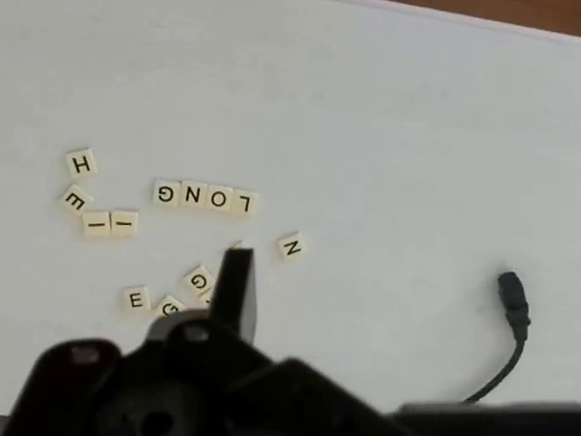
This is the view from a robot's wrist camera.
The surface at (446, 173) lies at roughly 0.472 m from the camera.
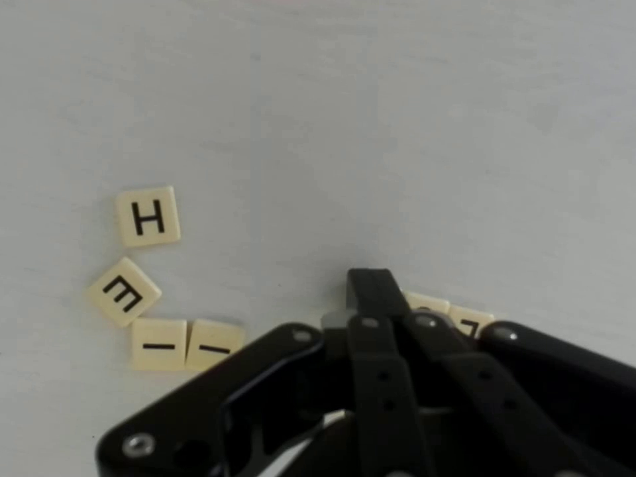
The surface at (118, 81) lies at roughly 0.150 m from the camera.
